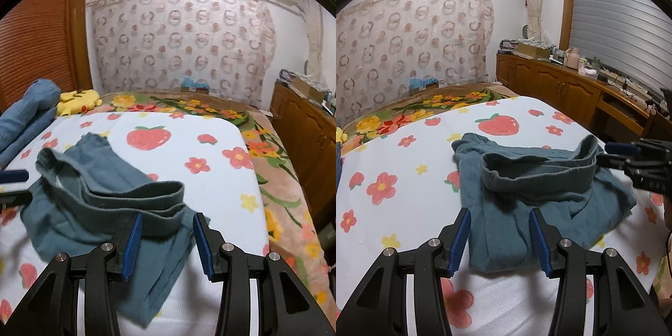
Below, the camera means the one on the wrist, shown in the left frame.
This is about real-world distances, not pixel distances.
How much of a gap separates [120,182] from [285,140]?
5.571ft

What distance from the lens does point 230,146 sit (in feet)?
0.878

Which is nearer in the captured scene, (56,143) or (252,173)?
(252,173)

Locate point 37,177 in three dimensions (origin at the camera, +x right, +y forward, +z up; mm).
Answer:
(-224, 212, -12)

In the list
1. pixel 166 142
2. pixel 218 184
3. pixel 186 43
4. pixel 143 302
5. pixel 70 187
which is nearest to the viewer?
pixel 143 302

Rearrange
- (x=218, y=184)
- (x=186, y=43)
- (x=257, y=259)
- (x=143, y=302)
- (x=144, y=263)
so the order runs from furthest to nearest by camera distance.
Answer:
(x=186, y=43), (x=218, y=184), (x=144, y=263), (x=143, y=302), (x=257, y=259)

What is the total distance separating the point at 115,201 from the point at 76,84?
4.396ft

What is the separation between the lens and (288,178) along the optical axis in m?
0.543

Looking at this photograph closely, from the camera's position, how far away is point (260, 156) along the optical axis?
0.648m

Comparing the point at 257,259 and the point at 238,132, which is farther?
the point at 238,132

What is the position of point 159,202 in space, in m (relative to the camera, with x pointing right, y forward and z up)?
(-0.007, 0.140, -0.030)

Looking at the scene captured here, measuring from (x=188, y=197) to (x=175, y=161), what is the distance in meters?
0.067

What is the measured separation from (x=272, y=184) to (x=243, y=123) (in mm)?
554

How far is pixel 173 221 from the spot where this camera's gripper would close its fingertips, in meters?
0.005

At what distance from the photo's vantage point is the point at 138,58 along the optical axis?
1614 millimetres

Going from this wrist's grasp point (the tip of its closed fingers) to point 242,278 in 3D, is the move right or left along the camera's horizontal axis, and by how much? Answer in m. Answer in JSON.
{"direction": "right", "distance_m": 0.031}

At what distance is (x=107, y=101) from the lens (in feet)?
3.716

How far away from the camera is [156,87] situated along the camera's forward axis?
185.2 cm

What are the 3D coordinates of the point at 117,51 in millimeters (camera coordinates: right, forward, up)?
(-610, 1556, 1461)

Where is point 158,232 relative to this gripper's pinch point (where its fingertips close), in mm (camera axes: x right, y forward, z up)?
(-9, 4, -9)

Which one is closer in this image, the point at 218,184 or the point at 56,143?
the point at 218,184

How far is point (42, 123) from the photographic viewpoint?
12.96 inches

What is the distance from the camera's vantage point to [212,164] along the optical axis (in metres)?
0.234

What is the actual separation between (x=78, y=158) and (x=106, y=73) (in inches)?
83.74

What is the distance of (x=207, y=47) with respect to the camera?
4.629 feet

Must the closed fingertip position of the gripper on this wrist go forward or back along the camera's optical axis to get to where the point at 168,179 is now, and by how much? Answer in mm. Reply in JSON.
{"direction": "forward", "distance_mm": 86}

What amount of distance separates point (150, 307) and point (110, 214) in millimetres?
89
